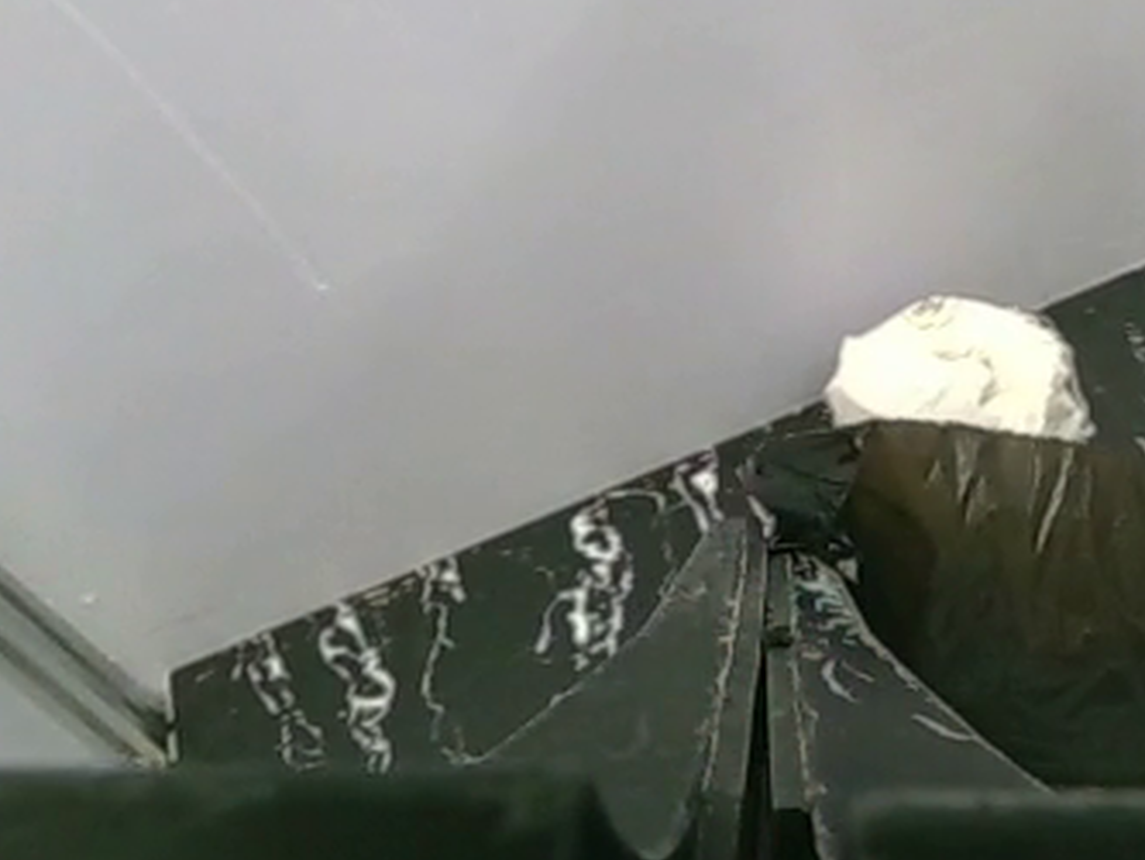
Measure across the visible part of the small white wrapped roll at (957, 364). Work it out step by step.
True span ≈ 12.7 cm
Endpoints: (839, 356), (1073, 373)
Span in the image = √((1073 − 839)² + (373 − 356)²) = 235 px
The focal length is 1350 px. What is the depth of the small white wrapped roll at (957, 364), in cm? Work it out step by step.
Distance = focal length × true span ÷ span in the image = 1350 × 12.7 ÷ 235 = 73.0 cm
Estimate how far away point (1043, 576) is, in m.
0.172
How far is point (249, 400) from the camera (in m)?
0.699
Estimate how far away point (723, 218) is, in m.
0.737
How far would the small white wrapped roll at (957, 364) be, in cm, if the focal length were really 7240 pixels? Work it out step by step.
Distance = focal length × true span ÷ span in the image = 7240 × 12.7 ÷ 235 = 391.3 cm
